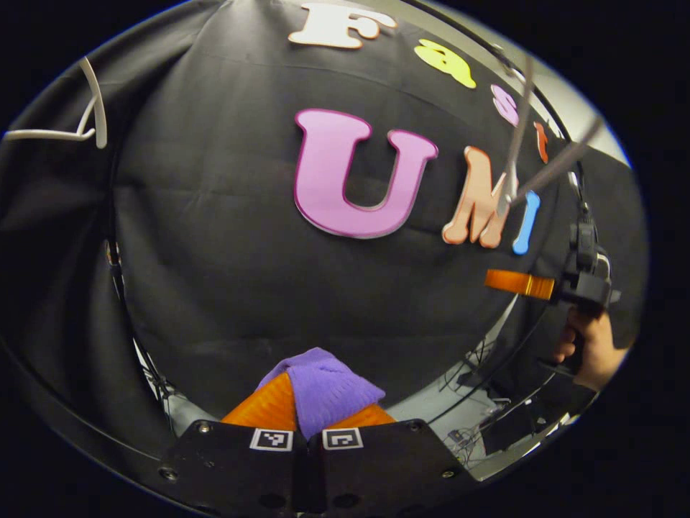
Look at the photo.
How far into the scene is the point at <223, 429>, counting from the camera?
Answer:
5.4 centimetres
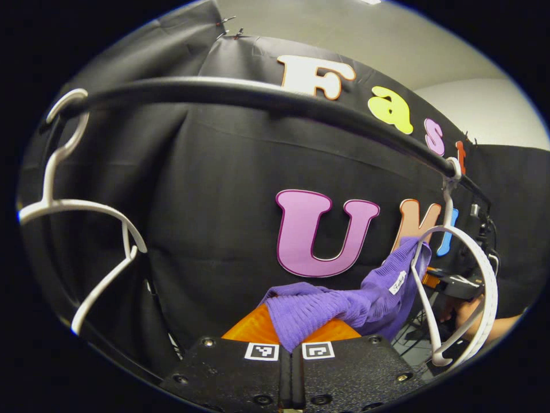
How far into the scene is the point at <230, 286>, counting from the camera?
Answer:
42.1 centimetres
